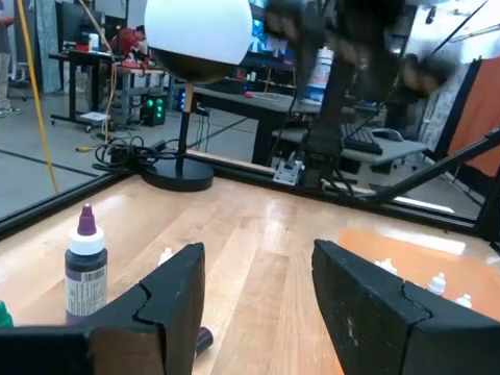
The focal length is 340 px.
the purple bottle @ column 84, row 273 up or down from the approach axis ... Down.
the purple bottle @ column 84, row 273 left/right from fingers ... Left: 12.6cm.
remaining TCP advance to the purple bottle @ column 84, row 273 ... 14.1cm.
